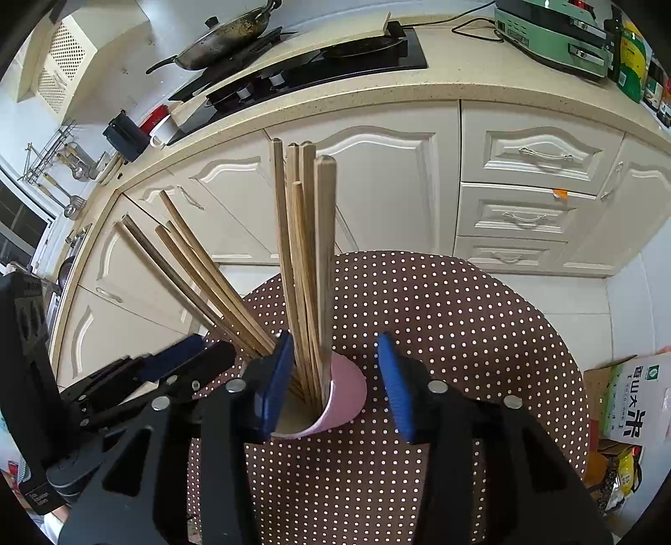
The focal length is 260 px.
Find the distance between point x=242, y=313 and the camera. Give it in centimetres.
17.5 cm.
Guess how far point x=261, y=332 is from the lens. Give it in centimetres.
18.4 cm.
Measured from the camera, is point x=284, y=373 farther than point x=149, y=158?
No.
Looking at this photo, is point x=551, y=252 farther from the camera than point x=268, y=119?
Yes.
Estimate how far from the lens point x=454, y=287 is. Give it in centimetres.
26.4 cm.
